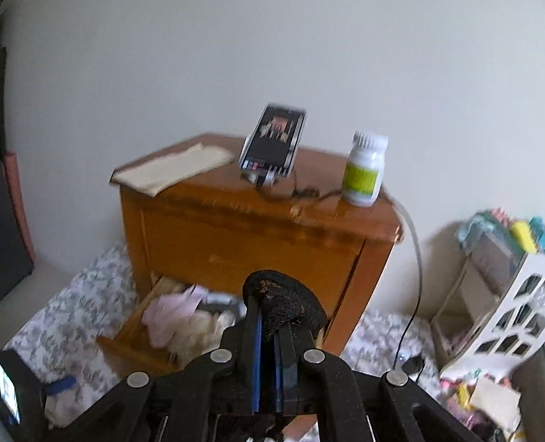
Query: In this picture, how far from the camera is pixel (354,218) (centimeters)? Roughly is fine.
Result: 35
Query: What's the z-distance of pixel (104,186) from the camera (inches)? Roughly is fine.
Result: 36
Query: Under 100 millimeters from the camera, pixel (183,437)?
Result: yes
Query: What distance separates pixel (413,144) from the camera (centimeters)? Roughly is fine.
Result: 63
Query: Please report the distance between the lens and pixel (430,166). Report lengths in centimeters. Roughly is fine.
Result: 64
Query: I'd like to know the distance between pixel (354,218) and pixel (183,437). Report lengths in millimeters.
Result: 334
